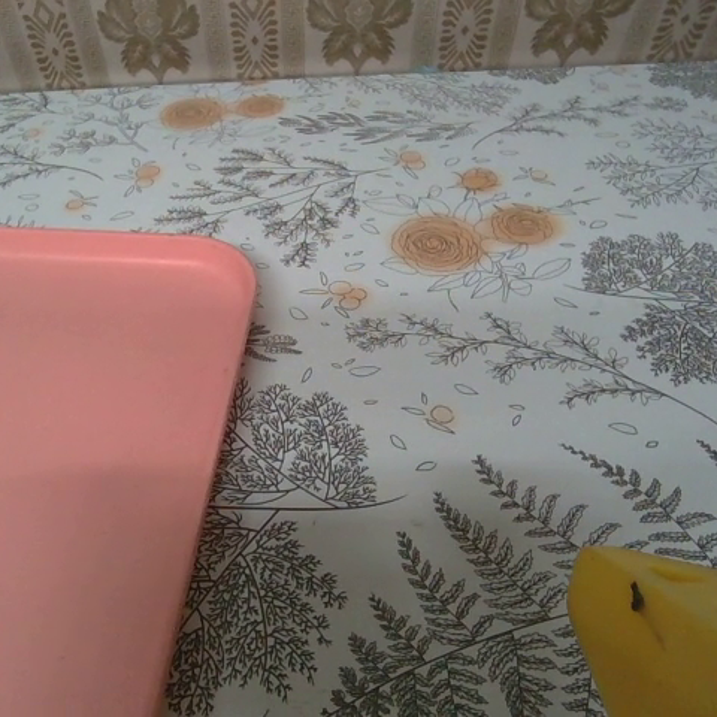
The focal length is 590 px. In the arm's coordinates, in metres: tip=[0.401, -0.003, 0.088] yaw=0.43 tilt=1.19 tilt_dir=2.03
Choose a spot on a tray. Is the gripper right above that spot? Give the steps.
Tray: at (11, 392)
Spot straight below the gripper: (297, 694)
Error right in the picture: about -0.101 m
Error up in the picture: about 0.100 m
Picture right, in the arm's axes = (cos(yaw), sin(yaw)) = (cos(0.43), sin(0.43)) = (0.909, 0.417)
Picture up, in the arm's axes = (-sin(yaw), cos(yaw)) = (-0.417, 0.909)
Move = error right * picture right + error up * picture up = -0.101 * (0.909, 0.417) + 0.100 * (-0.417, 0.909) = (-0.134, 0.049) m
Target = tip + move = (0.401, -0.003) + (-0.134, 0.049) = (0.267, 0.046) m
Length of the move = sqrt((-0.134)^2 + 0.049^2) = 0.143 m
Lined up (within 0.02 m)? 0.143 >= 0.02, so no
